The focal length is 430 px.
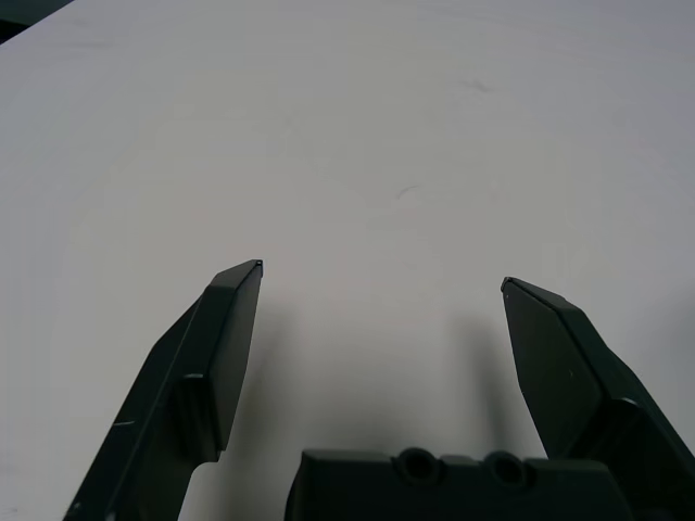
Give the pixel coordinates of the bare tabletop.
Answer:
[381, 164]

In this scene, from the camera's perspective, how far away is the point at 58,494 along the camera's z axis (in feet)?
0.412
